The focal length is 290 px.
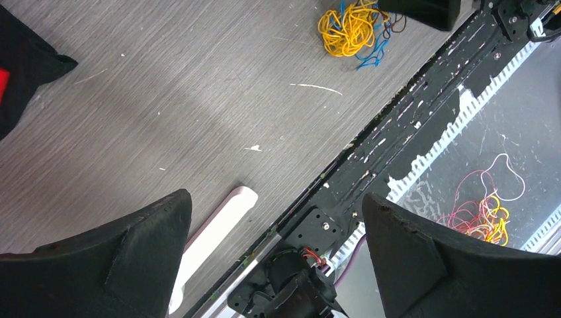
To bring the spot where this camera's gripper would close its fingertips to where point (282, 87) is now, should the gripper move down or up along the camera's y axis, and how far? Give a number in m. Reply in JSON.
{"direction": "up", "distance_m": 0.115}

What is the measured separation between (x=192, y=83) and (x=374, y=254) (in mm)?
297

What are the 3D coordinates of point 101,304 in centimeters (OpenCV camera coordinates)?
(-4.7, 3.8, 7.4)

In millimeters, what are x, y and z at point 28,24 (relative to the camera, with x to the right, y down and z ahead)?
(-256, -138, 289)

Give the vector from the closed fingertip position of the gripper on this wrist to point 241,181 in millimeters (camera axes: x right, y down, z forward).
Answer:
(-51, 11, 246)

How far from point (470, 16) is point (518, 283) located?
0.521 metres

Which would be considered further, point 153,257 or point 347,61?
point 347,61

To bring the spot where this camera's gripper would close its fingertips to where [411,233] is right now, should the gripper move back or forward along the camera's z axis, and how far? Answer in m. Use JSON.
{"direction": "back", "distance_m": 0.057}

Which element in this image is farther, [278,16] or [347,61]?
[347,61]

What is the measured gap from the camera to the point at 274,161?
1.318 ft

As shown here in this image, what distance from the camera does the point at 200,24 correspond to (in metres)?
0.334

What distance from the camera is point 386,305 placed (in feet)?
0.378

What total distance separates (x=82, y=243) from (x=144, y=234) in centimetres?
2.1

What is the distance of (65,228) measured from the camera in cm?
34.4

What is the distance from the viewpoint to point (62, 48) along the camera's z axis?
302 millimetres

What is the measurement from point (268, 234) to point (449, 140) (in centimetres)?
34.2

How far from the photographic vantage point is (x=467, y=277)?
0.214ft

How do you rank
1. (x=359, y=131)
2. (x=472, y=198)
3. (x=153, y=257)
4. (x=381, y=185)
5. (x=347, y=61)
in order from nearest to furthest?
(x=153, y=257)
(x=347, y=61)
(x=359, y=131)
(x=381, y=185)
(x=472, y=198)

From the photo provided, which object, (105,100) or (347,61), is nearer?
(105,100)

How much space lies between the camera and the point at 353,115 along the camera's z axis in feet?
1.377

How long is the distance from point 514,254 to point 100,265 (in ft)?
0.330

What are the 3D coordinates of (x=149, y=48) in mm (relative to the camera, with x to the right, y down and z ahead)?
(-150, -128, 325)

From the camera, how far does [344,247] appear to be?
0.468 metres

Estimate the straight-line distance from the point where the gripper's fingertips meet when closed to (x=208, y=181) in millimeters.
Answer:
250

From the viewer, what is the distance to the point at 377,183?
457 mm

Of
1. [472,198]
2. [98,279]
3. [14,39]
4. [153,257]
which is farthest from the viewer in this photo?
[472,198]

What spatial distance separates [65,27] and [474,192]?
0.657 m
